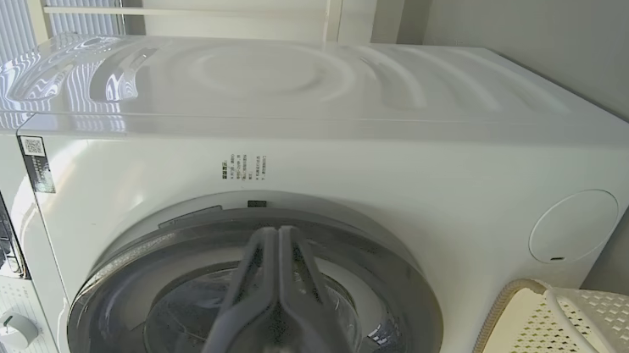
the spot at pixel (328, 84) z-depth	534mm
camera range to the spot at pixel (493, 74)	620mm
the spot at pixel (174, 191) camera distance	422mm
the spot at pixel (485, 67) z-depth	650mm
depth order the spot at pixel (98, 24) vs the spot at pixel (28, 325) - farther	the spot at pixel (98, 24)
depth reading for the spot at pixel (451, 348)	596mm
